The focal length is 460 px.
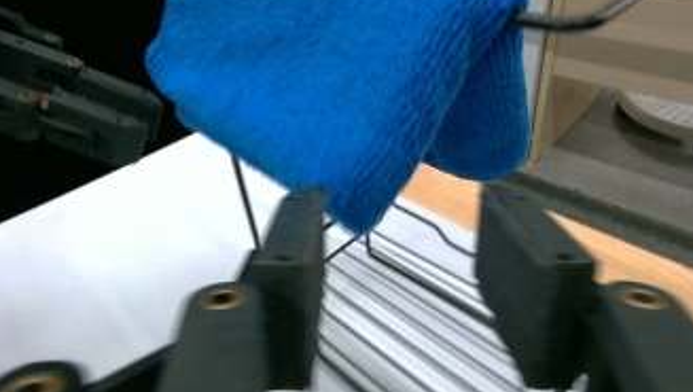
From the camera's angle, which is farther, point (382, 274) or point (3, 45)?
point (382, 274)

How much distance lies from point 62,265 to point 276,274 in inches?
18.69

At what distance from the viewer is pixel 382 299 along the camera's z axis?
15.15 inches

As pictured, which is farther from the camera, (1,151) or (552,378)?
(1,151)

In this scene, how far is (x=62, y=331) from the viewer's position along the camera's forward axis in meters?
0.39

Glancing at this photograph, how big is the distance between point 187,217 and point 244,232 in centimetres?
7.7

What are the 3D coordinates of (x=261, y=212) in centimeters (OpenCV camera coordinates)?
(-9.0, 1.8, 49.4)

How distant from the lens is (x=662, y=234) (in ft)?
4.14

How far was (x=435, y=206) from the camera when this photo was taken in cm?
50.4

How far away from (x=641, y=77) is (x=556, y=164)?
0.42 meters

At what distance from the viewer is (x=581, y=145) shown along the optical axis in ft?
5.44

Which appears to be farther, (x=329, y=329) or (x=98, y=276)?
(x=98, y=276)

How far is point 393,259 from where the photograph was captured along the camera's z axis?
0.42m

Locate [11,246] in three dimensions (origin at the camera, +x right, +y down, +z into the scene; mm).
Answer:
(-349, 53, 490)

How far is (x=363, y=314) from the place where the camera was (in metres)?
0.38

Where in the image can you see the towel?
[338, 73]

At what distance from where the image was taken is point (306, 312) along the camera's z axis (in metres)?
0.07
